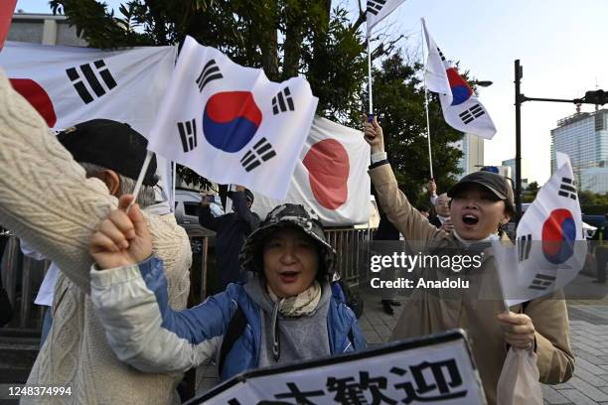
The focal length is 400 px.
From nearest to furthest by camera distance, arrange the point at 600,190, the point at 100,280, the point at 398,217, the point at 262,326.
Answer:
the point at 100,280
the point at 262,326
the point at 398,217
the point at 600,190

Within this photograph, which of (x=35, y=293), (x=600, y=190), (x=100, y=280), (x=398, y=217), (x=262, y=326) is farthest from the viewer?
(x=600, y=190)

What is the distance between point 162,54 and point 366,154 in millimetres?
3719

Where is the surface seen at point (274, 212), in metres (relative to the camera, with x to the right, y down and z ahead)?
(-0.12, 0.04, 1.60)

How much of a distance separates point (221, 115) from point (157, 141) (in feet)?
1.00

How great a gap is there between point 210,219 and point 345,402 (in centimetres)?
367

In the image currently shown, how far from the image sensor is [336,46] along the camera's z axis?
19.1 feet

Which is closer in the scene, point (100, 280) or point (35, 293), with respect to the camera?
point (100, 280)

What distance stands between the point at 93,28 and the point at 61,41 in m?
13.4

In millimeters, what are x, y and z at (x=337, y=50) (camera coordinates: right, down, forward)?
(482, -2208, 5832)

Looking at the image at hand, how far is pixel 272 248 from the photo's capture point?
5.15ft

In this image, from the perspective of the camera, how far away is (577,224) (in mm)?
1611

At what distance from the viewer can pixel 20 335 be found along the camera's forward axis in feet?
14.0

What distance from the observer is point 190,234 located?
524cm

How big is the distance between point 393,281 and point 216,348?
3.97 ft

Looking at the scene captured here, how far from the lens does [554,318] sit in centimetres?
162

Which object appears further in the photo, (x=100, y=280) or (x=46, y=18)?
(x=46, y=18)

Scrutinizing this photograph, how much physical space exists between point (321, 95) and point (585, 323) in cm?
589

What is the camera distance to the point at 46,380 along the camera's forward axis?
1131 millimetres

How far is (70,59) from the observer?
3918 mm

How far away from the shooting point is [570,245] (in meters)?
1.61

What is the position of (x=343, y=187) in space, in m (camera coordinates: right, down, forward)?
(0.64, -0.25, 6.53)

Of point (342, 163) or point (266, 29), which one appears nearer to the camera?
point (266, 29)
